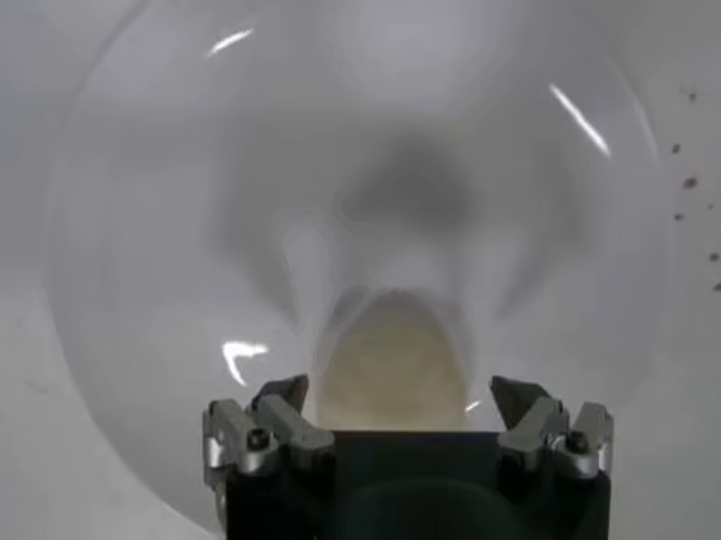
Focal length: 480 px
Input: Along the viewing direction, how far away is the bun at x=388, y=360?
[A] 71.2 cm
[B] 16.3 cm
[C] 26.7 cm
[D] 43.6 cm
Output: C
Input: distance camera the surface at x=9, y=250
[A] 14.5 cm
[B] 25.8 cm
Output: B
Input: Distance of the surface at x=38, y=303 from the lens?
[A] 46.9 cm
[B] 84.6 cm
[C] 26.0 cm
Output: C
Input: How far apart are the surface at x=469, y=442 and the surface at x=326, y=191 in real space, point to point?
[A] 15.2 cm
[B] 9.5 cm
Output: A
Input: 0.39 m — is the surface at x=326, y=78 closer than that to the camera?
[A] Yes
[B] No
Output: A
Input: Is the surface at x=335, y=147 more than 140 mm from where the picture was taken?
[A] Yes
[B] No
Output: A
